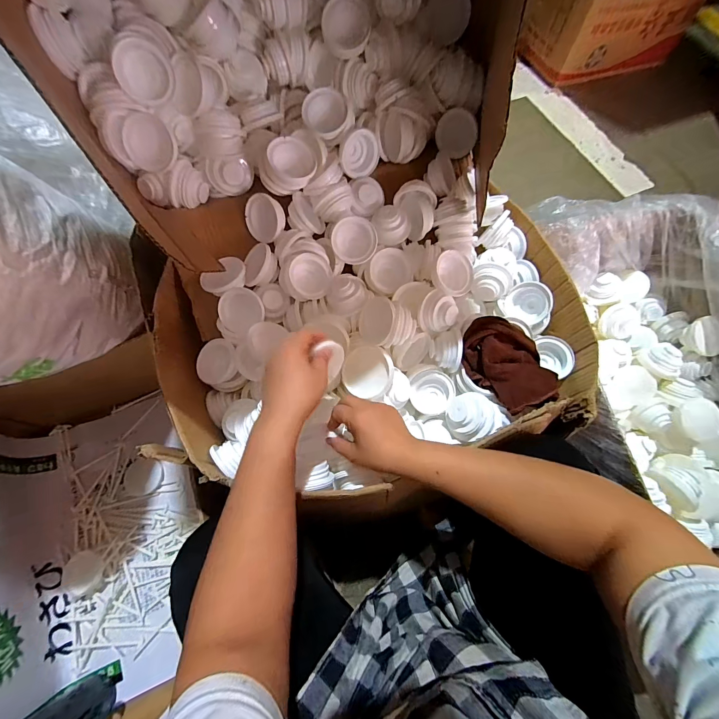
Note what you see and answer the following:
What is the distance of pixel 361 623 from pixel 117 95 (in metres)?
0.763

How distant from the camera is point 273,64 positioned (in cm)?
54.5

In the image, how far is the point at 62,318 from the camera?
49.6 centimetres

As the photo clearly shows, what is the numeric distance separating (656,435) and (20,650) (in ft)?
3.934

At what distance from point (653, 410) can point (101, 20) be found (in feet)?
3.690

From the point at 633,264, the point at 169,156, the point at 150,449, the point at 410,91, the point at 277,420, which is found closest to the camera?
the point at 277,420

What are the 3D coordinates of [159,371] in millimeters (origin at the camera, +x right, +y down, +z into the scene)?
(-279, 16, 468)

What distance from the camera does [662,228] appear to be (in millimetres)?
691

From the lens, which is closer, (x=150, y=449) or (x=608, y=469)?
(x=150, y=449)

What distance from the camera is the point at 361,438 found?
1.308 feet

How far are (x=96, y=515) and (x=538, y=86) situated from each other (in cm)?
204.6

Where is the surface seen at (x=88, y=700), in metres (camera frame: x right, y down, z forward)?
(-0.464, 0.584, 0.575)

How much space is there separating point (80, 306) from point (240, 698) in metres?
0.549

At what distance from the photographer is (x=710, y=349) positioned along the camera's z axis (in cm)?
69.1

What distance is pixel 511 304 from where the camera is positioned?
59.7 centimetres

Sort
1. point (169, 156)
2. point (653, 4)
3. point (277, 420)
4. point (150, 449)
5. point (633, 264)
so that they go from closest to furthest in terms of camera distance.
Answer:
point (277, 420) < point (150, 449) < point (169, 156) < point (633, 264) < point (653, 4)

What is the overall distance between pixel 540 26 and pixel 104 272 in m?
1.730

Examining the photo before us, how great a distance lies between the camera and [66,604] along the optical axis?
645mm

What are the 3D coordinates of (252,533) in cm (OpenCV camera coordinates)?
(-10.0, 16.3, 31.3)

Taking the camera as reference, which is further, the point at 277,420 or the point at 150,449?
the point at 150,449

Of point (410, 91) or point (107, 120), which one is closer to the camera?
point (107, 120)

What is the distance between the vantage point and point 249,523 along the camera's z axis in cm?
31.6

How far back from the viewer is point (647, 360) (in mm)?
698
